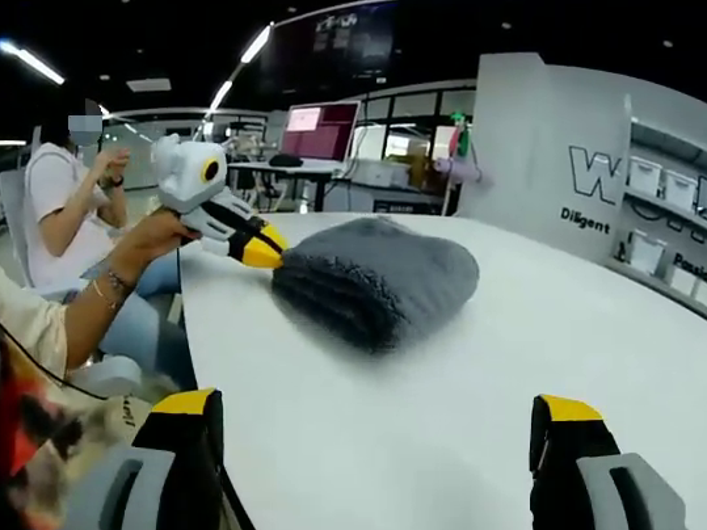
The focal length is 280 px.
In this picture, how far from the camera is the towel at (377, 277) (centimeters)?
Approximately 20.7 centimeters
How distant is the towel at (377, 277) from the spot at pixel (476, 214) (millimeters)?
Approximately 2805 millimeters
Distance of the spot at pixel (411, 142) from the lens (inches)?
Approximately 161.9 inches
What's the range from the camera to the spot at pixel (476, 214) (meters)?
Approximately 2.657 meters
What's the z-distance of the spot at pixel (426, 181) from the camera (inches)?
Approximately 110.5 inches
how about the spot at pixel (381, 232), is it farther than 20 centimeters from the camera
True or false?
True
